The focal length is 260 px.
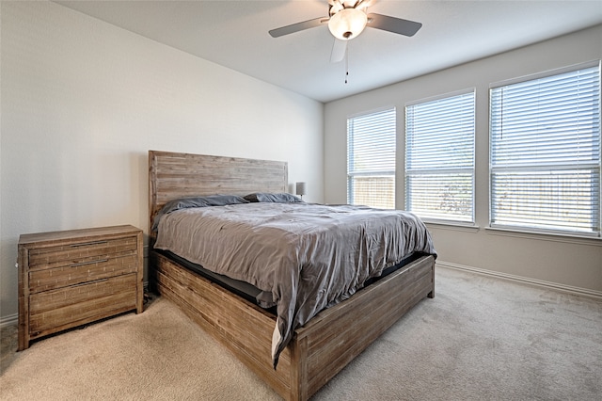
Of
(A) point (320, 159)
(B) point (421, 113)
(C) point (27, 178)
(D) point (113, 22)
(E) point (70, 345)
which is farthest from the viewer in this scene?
(A) point (320, 159)

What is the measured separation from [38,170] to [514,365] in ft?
12.7

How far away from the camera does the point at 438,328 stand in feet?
6.73

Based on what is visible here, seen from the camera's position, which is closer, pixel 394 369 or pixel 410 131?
pixel 394 369

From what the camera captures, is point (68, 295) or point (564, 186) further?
point (564, 186)

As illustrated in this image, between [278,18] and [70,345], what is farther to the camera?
[278,18]

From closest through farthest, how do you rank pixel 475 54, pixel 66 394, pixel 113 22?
pixel 66 394 < pixel 113 22 < pixel 475 54

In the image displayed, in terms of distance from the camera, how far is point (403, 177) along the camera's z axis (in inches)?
160

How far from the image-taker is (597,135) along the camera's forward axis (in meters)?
2.62

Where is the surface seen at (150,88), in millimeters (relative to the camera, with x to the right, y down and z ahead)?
(-1687, -1256, 2861)

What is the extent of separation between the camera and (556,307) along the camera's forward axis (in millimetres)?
2422

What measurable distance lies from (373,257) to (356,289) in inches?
10.3

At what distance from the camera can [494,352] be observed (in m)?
1.75

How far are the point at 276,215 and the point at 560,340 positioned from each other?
7.62 feet

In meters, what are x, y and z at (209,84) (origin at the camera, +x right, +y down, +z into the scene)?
(-1.21, -1.53, 3.37)

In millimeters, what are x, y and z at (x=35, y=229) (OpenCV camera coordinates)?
(-2276, 246, 2193)

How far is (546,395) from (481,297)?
1340 mm

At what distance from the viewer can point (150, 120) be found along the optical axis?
9.40 feet

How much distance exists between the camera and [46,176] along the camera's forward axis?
2.24m

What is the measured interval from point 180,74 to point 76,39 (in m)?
0.95

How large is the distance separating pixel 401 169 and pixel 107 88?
390cm

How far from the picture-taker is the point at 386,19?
1927mm

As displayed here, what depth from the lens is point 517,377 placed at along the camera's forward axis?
152cm
